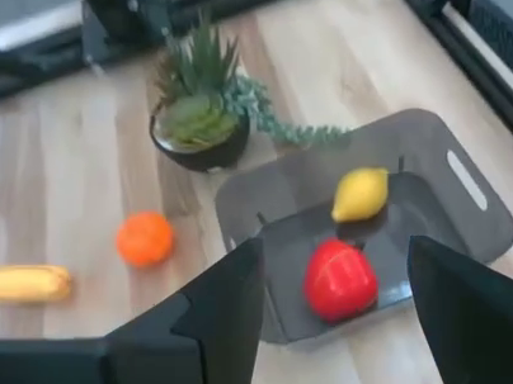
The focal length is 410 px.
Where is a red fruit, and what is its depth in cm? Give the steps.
Position in the image: (340, 285)
Edges: (320, 245), (354, 314)
Span in the image = sqrt((354 - 320)^2 + (314 - 245)^2) = 77 px
Real span: about 6.0 cm
Distance = focal length * real span / span in the image = 410 * 6.0 / 77 = 31.9 cm
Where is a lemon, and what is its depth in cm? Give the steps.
Position in the image: (361, 198)
Edges: (335, 195), (386, 195)
Span in the image = 386 - 335 = 51 px
Real span: about 4.4 cm
Distance = focal length * real span / span in the image = 410 * 4.4 / 51 = 35.4 cm
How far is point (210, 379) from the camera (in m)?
0.062
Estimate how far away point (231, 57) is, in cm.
40.4
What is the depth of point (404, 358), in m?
0.321
